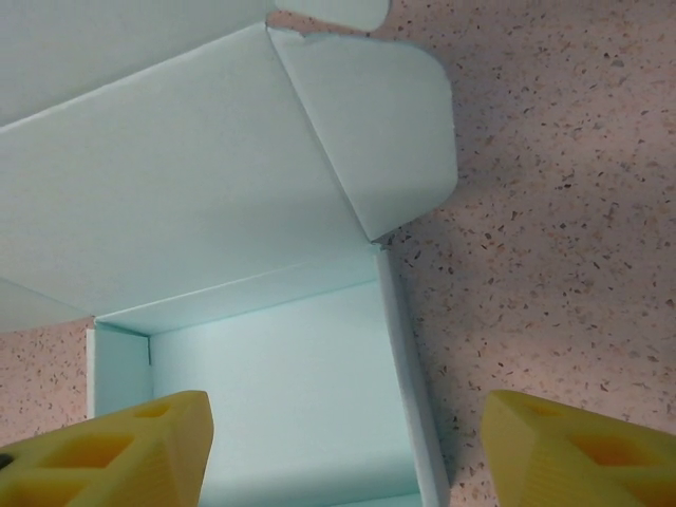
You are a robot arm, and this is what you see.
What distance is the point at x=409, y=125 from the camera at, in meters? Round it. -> 0.12 m
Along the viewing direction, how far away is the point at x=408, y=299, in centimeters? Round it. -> 20 cm
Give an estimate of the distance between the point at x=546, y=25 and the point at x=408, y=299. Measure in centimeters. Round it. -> 16 cm
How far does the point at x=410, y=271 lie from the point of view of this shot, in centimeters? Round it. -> 21 cm
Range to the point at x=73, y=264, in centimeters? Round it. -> 16 cm
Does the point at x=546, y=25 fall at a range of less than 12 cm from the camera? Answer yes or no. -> no
